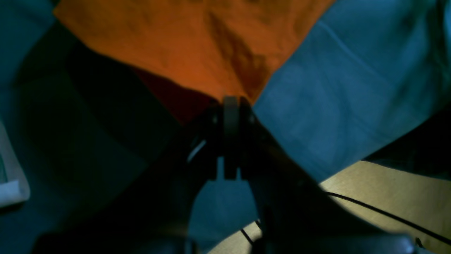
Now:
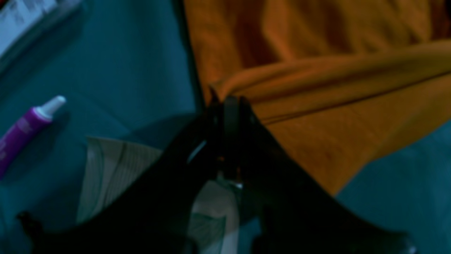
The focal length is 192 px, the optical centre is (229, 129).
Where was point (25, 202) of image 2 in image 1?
out of view
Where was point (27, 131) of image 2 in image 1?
out of view
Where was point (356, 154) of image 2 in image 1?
[151, 58]
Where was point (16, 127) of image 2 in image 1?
out of view
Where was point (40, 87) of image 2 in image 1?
out of view
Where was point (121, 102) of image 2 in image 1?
out of view
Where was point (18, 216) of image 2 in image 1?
out of view
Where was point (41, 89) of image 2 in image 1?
out of view
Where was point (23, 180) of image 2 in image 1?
out of view
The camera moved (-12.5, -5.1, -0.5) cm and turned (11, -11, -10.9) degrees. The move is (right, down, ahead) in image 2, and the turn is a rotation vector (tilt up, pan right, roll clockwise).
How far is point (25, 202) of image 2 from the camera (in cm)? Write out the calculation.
Same point in image 1: out of view, so can't triangulate
Depth by eye ≈ 13.4 cm
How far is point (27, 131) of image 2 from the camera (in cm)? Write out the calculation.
Same point in image 1: out of view, so can't triangulate
Depth by eye ≈ 12.8 cm
